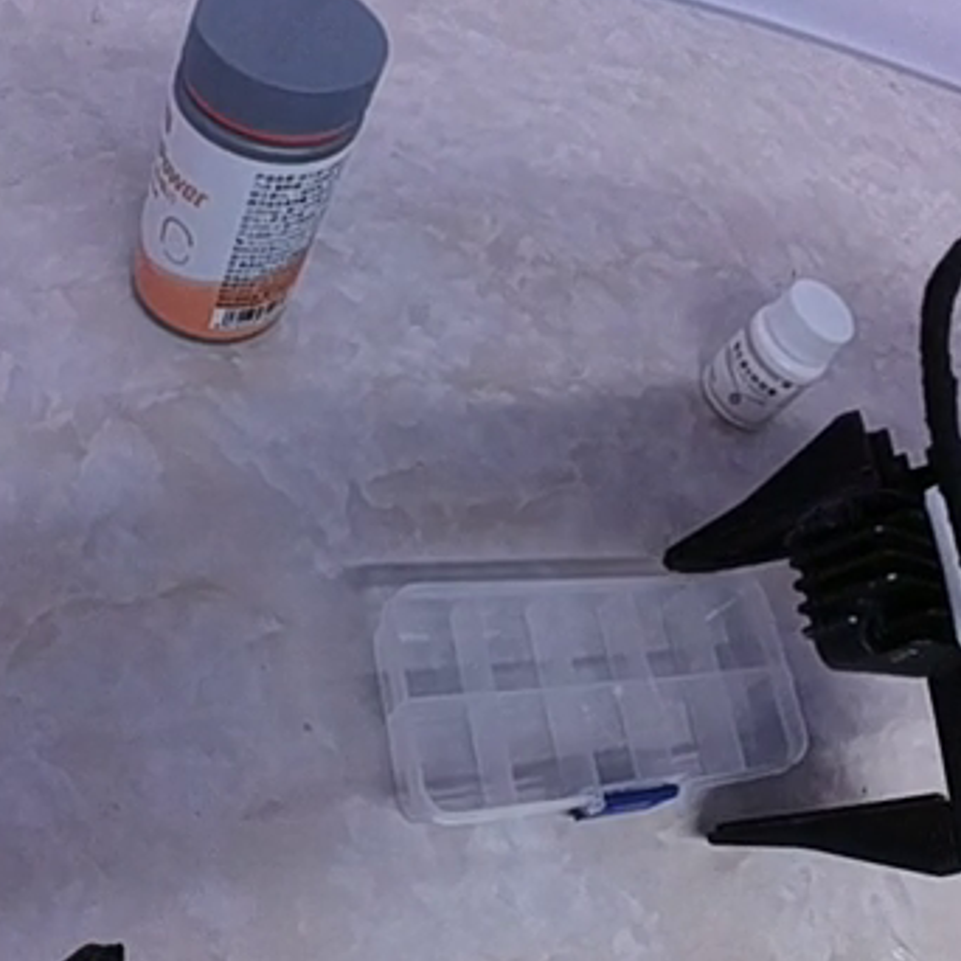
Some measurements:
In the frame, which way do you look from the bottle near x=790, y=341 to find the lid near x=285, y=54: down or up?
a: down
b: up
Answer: b
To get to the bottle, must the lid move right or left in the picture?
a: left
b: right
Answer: b
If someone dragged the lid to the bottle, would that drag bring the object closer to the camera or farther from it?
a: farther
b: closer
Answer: a
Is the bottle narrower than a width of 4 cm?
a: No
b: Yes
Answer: b
